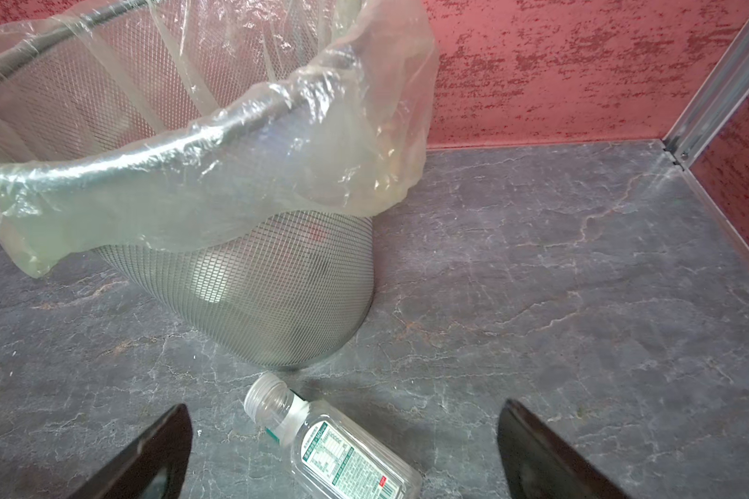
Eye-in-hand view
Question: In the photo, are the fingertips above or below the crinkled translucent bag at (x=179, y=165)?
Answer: below

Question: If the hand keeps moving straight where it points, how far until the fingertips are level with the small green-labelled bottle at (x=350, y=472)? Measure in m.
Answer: 0.075 metres

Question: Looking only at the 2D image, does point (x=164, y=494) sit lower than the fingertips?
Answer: yes

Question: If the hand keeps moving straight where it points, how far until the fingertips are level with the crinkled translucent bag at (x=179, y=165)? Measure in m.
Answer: 0.056 metres

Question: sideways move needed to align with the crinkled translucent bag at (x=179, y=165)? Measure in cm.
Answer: left: 5.8 centimetres

